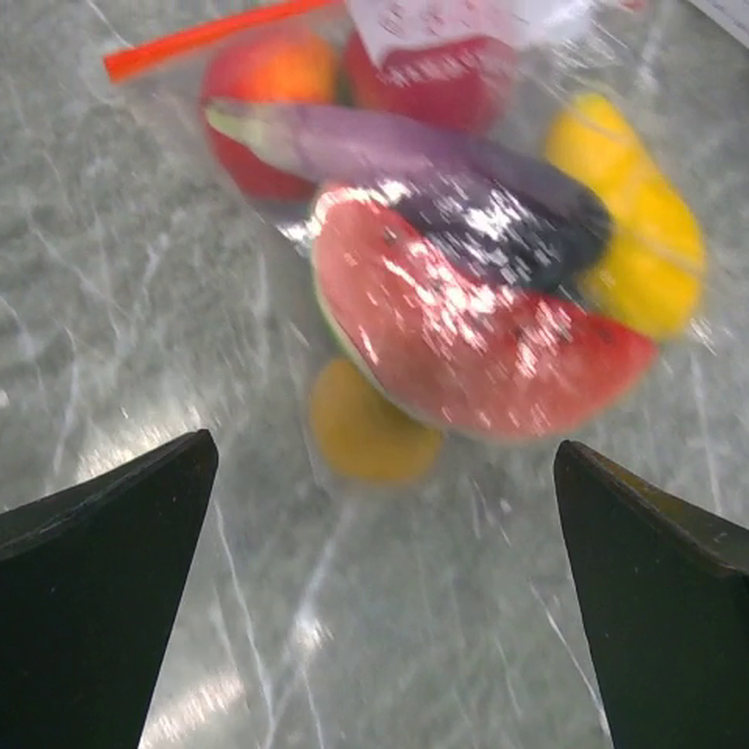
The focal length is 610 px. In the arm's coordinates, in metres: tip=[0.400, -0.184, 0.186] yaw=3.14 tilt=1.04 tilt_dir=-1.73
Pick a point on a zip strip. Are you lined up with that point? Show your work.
Zip strip: pixel (125, 63)
Spot straight below the gripper: (320, 457)
Gap right in the image ≈ -0.097 m
Gap up in the image ≈ 0.185 m
Image right, in the arm's axes = (cos(yaw), sin(yaw)) = (cos(3.14), sin(3.14)) = (-1.000, 0.002)
Image up, in the arm's axes = (-sin(yaw), cos(yaw)) = (-0.002, -1.000)
Move = gap right · image right + gap up · image up = -0.097 · (-1.000, 0.002) + 0.185 · (-0.002, -1.000) = (0.097, -0.185) m
Goal = tip + move = (0.400, -0.184) + (0.097, -0.185) = (0.497, -0.369) m
Distance to move = √(0.097² + (-0.185)²) = 0.209 m
Lined up (within 0.02 m)? 0.209 ≥ 0.02, so no
